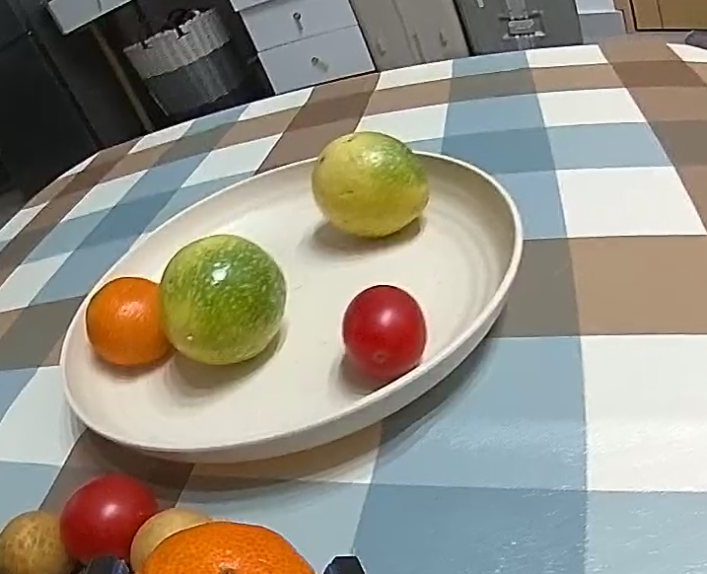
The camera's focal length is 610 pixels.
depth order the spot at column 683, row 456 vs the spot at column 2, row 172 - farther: The spot at column 2, row 172
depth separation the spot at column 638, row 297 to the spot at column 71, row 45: 179.5 cm
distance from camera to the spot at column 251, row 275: 21.4 cm
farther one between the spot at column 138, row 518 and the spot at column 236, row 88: The spot at column 236, row 88
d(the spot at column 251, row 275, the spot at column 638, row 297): 14.5 cm
